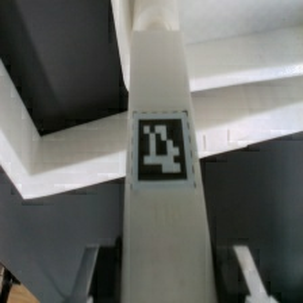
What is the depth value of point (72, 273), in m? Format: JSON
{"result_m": 0.365}
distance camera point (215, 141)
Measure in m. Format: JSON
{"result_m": 0.185}
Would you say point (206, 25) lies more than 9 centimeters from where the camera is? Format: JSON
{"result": true}
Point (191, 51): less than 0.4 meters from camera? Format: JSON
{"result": true}
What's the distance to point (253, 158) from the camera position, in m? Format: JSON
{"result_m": 0.240}
